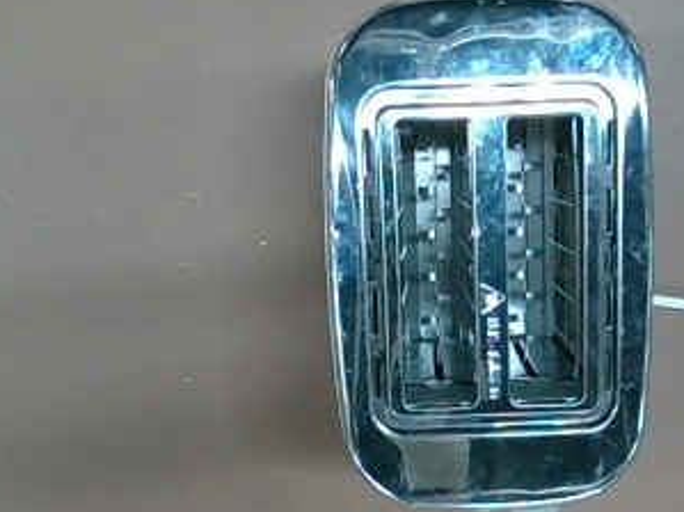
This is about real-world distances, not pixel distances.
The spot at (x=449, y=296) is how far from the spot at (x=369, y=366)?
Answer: 9.9 centimetres.
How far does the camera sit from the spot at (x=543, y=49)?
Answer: 40.0 centimetres.
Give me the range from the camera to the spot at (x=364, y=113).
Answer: 41.1 centimetres.
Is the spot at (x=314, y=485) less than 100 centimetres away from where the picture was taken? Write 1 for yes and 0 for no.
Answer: 1
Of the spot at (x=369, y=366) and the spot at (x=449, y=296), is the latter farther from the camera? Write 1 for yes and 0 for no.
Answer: 1
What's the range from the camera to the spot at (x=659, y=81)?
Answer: 57.2 centimetres.
